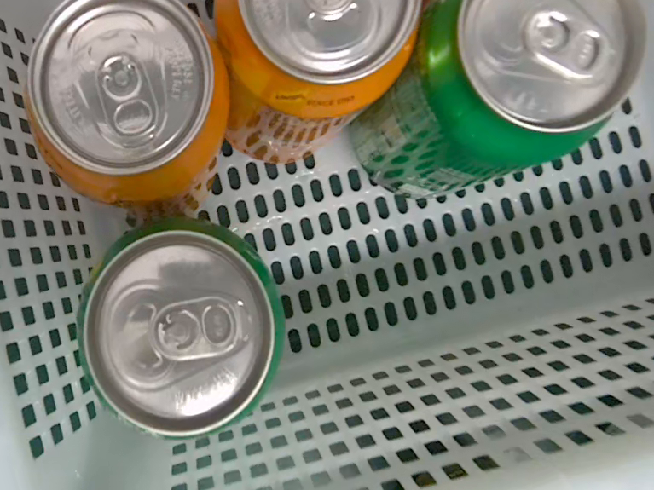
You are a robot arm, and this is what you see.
distance camera the point at (374, 366)
It's roughly 278 millimeters from the lens.

distance camera the point at (244, 413)
It's roughly 162 millimeters from the lens.

distance camera the point at (512, 273)
It's roughly 301 millimeters from the lens.

distance camera the point at (101, 180)
It's roughly 160 millimeters from the lens.

distance camera the point at (90, 366)
It's roughly 150 millimeters from the lens.

distance camera the point at (454, 316)
It's roughly 295 millimeters from the lens.

From this vantage point, how far off is the point at (115, 121)?
Maybe 157 millimeters.

how far is the point at (90, 366) from the point at (101, 180) in real life
Looks like 51 millimeters.

